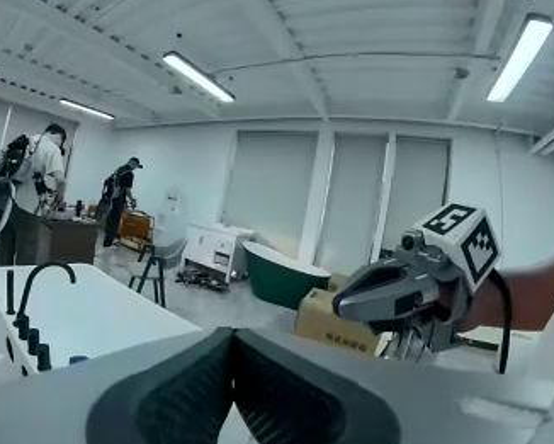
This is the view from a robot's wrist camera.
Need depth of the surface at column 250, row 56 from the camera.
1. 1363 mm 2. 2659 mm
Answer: 2.
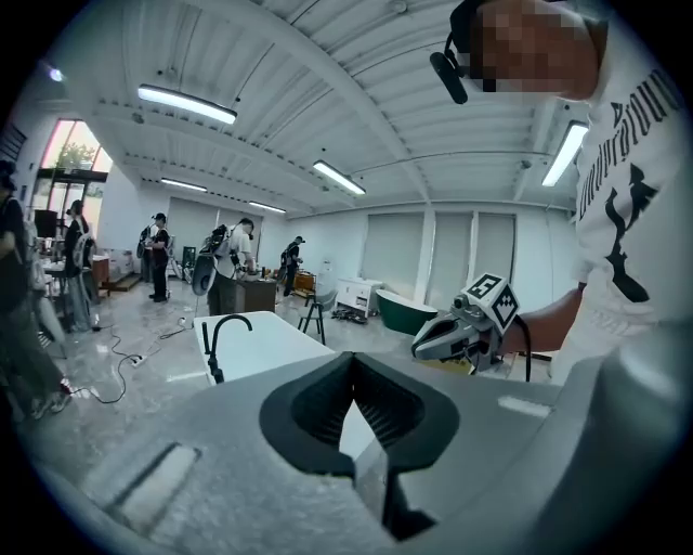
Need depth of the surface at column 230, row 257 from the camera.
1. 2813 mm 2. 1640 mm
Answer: 2.
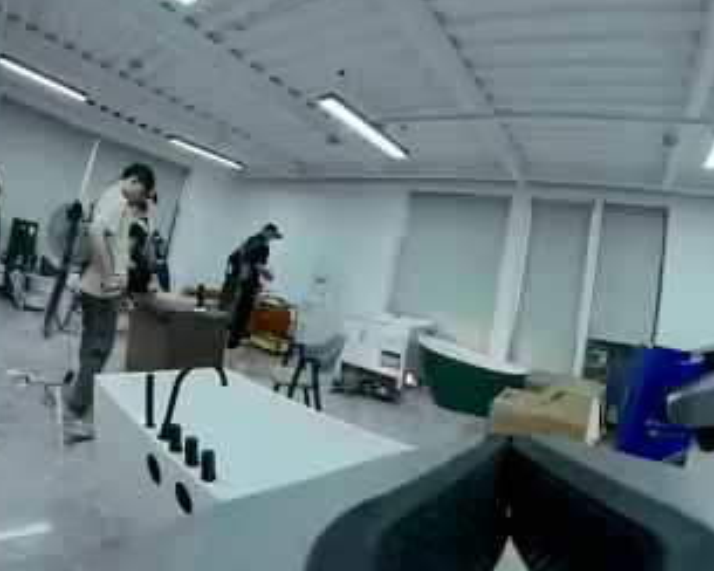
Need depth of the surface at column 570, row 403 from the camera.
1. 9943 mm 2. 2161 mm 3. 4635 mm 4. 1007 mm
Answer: 2.
